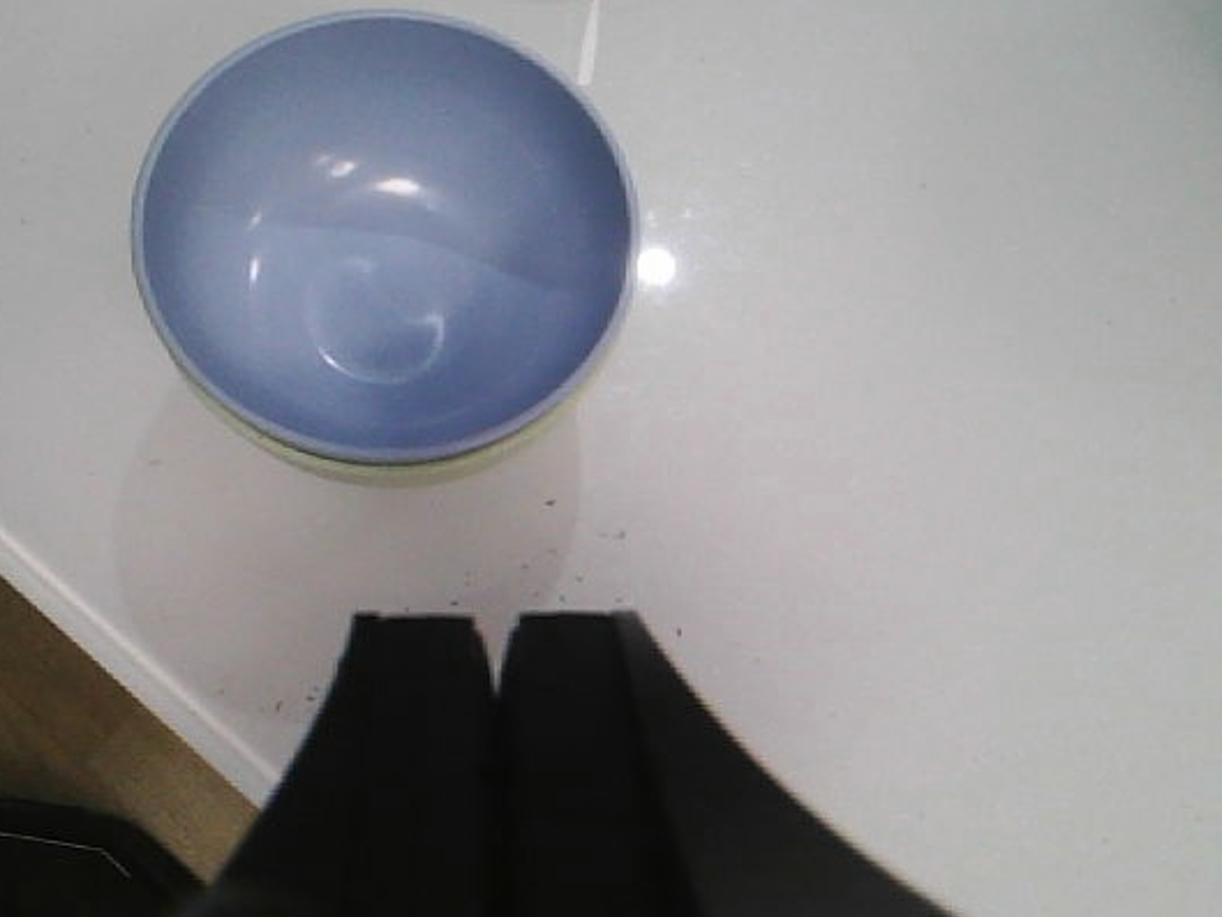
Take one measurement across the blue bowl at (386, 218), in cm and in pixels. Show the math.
Physical size ≈ 13.3 cm
Edges: (135, 239), (634, 239)
Size in pixels = 634 − 135 = 499 px
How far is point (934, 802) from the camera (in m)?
0.313
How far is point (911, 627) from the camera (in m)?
0.334
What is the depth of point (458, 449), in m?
0.282
